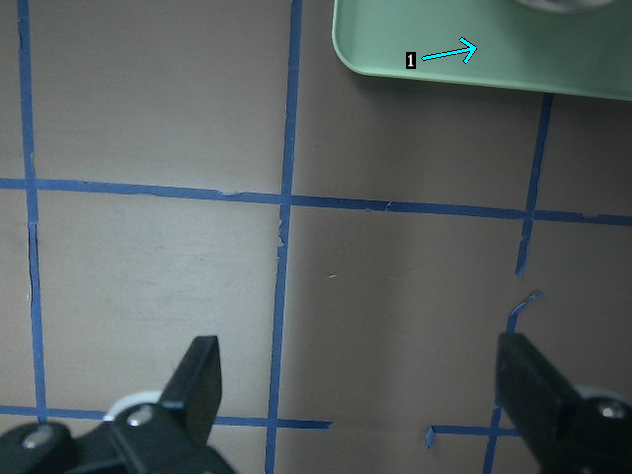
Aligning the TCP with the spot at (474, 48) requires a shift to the right.
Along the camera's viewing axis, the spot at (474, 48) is 41.6 cm out.
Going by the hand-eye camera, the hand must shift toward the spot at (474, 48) up.
